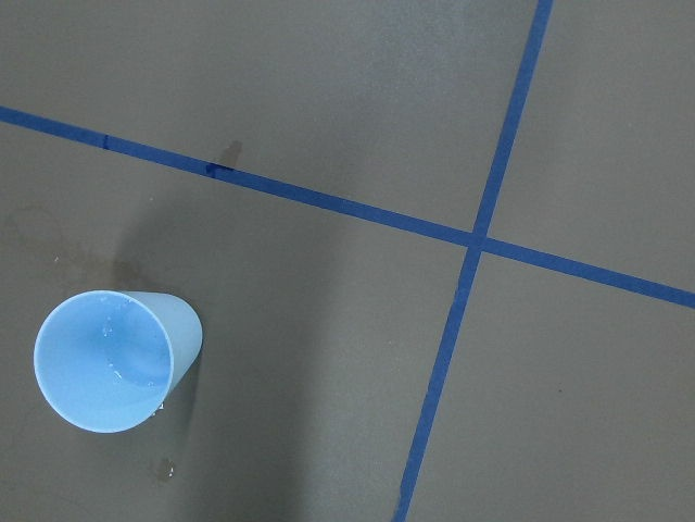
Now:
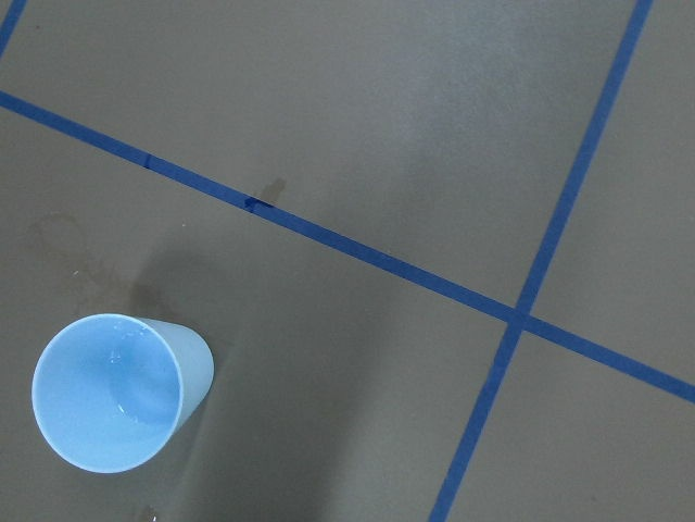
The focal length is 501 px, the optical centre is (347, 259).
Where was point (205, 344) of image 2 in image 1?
[190, 307]
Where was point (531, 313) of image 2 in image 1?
[488, 235]
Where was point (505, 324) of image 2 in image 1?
[464, 248]
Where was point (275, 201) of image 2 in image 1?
[234, 164]
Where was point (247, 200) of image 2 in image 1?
[207, 167]
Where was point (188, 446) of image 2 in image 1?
[190, 401]
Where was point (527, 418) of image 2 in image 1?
[494, 330]
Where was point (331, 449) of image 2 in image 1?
[321, 384]
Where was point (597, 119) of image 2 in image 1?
[530, 40]
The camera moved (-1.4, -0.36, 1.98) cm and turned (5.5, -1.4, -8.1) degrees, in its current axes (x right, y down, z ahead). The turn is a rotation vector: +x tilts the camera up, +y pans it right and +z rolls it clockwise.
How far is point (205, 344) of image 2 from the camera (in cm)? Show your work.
In image 1: (190, 307)
Lens distortion: small
Without the rotation = (190, 307) rotated by (-5.5, 1.4, 8.1) degrees = (193, 333)
Shift in x = 193 - 205 = -12 px
Pixels from centre = 193 - 347 = -154 px
Depth = (focal length * move right - pixels from centre * move ahead) / shift = (501 * (-1.4) - (-154) * 1.98) / (-12) = (-701.4 - (-304.92)) / (-12) = -396.48 / (-12) = 33.0 cm
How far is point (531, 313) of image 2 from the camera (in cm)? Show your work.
In image 1: (488, 235)
Lens distortion: small
Without the rotation = (488, 235) rotated by (-5.5, 1.4, 8.1) degrees = (500, 304)
Shift in x = 500 - 531 = -31 px
Pixels from centre = 500 - 347 = 153 px
Depth = (focal length * move right - pixels from centre * move ahead) / shift = (501 * (-1.4) - 153 * 1.98) / (-31) = (-701.4 - 302.94) / (-31) = -1004.34 / (-31) = 32.4 cm
